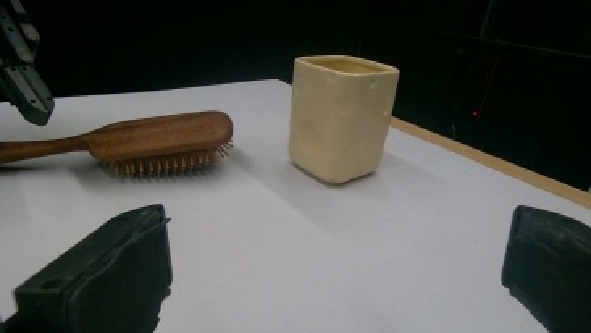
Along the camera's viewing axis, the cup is 311 millimeters out.
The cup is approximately 97 millimeters in width.
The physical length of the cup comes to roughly 139 millimeters.
